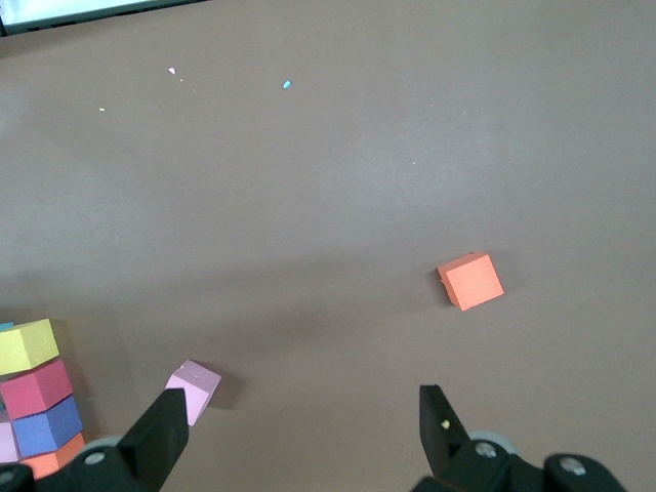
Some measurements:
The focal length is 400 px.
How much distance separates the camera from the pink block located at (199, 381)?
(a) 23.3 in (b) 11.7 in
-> (a) 23.3 in
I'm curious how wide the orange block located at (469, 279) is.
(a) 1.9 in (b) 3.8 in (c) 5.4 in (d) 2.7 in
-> (d) 2.7 in
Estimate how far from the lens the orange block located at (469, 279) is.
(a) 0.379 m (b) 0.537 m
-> (b) 0.537 m
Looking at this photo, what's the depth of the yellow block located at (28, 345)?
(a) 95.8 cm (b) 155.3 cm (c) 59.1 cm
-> (c) 59.1 cm
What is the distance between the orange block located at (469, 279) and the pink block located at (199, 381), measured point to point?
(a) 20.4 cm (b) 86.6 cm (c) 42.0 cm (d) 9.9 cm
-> (c) 42.0 cm
